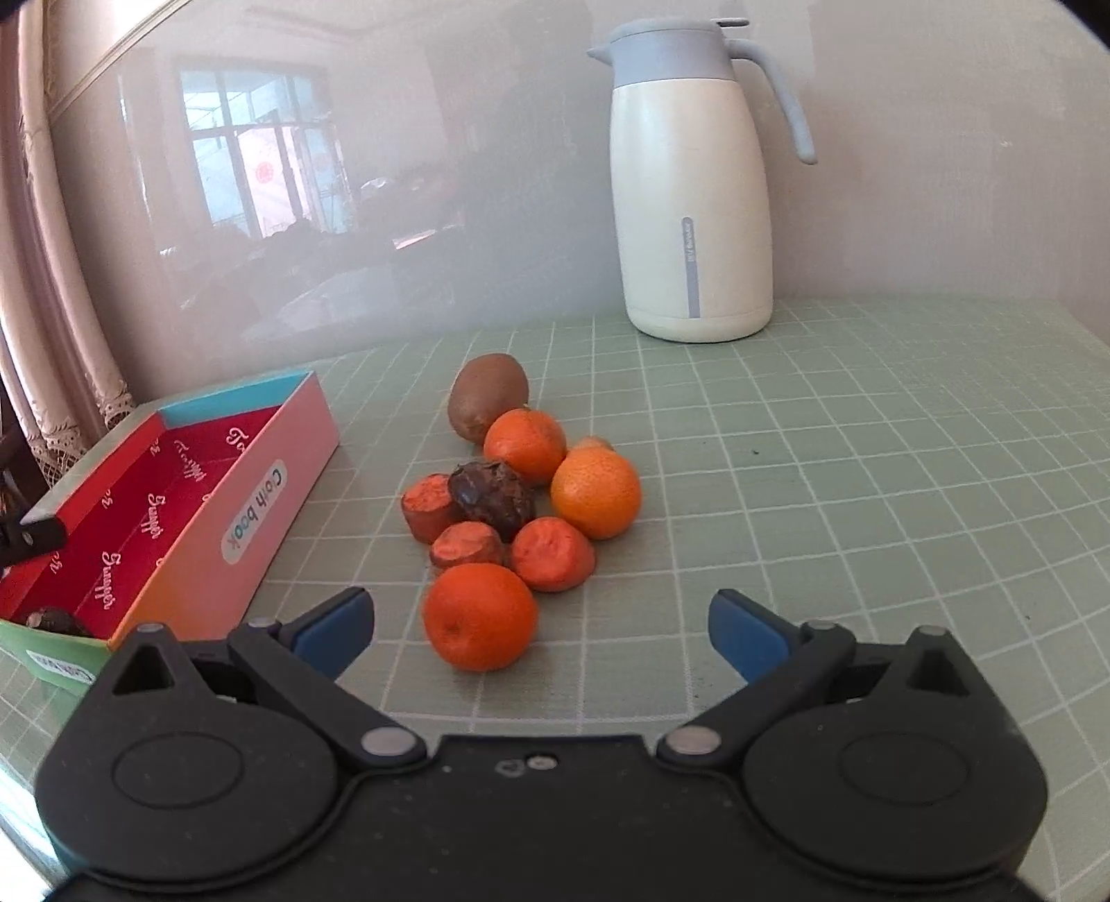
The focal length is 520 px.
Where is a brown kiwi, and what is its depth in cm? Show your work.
Position in the image: (491, 386)
Endpoints: (450, 424), (519, 363)
Apparent size = sqrt((519 - 450)^2 + (424 - 363)^2) = 92 px
True size ≈ 5.3 cm
Distance = focal length * true size / apparent size = 520 * 5.3 / 92 = 30.0 cm
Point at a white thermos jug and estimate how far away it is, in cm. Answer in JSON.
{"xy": [692, 211], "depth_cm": 31.8}
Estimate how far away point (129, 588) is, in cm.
23.5
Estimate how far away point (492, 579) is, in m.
0.167
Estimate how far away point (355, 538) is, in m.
0.251
